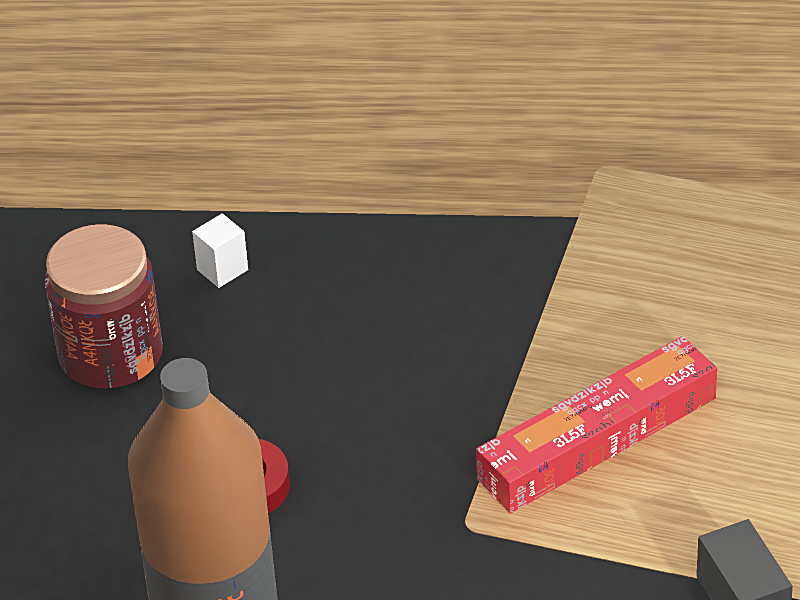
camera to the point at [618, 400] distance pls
2.26 m
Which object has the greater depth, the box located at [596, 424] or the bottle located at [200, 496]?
the box
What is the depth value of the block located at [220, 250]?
2.38 m
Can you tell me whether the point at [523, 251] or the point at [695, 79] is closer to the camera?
the point at [523, 251]
